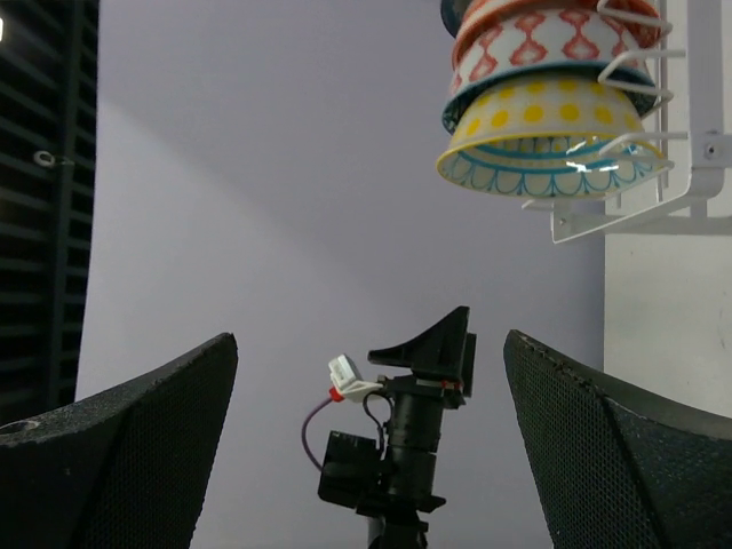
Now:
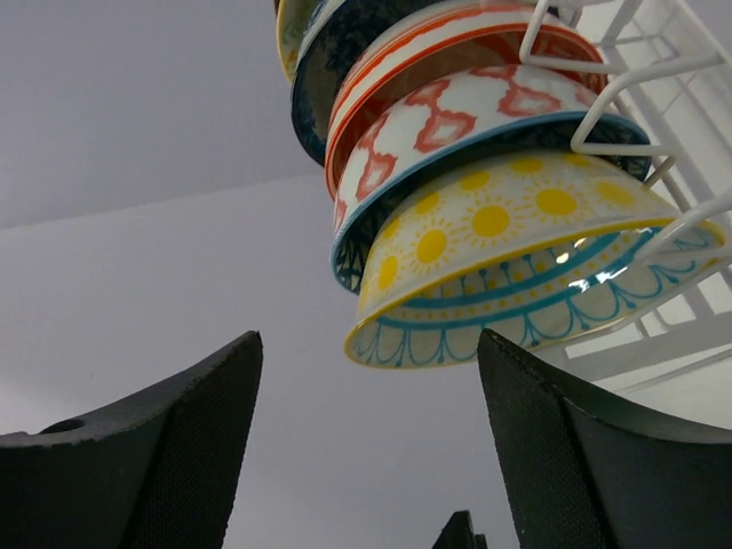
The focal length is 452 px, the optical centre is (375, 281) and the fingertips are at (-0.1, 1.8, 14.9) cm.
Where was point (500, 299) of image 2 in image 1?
[539, 160]
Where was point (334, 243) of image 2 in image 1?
[449, 100]
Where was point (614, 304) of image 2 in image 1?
[608, 182]
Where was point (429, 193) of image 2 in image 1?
[510, 86]
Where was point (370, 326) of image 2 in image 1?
[453, 155]
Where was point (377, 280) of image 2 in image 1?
[466, 129]
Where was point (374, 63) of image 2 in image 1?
out of view
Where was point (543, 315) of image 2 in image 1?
[563, 178]
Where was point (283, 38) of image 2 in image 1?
out of view
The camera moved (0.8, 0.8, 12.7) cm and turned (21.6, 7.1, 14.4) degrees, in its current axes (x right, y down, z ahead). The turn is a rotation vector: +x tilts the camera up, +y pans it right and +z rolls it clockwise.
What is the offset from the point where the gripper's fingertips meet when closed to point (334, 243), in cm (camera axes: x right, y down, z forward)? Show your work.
In image 1: (449, 100)
Lens distortion: small
With the camera's turn undone = (449, 100) rotated by (-21.6, -7.1, -14.4) degrees = (366, 274)
Shift in x = 366 - 334 = 32 px
Pixels from centre = 366 - 375 = -9 px
Depth = (focal length * move right - pixels from centre * move ahead) / shift = (452 * 0.8 - (-9) * 12.7) / 32 = (361.6 - (-114.3)) / 32 = 475.9 / 32 = 14.9 cm
Right of the camera = (x - centre x) * depth / focal length = (334 - 375) * 14.9 / 452 = -1.4 cm
Down from the camera = (y - centre y) * depth / focal length = (243 - 281) * 14.9 / 452 = -1.3 cm
From the fingertips = (right, down, depth) - fingertips = (-1.4, -1.3, 14.9) - (-0.1, 1.8, 14.9) = (-1.3, -3.1, 0.0) cm
Between the fingers? no
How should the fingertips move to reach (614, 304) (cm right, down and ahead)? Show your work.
In image 1: (608, 182)
Lens distortion: small
With the camera's turn undone = (608, 182) rotated by (-21.6, -7.1, -14.4) degrees = (527, 310)
Shift in x = 527 - 614 = -87 px
Pixels from centre = 527 - 375 = 152 px
Depth = (focal length * move right - pixels from centre * move ahead) / shift = (452 * 0.8 - 152 * 12.7) / (-87) = (361.6 - 1930.4) / (-87) = -1568.8 / (-87) = 18.0 cm
Right of the camera ≈ 9.7 cm
Down from the camera ≈ 0.9 cm
From the fingertips = (right, down, depth) - fingertips = (9.7, 0.9, 18.0) - (-0.1, 1.8, 14.9) = (9.8, -0.9, 3.1) cm
Between the fingers? no
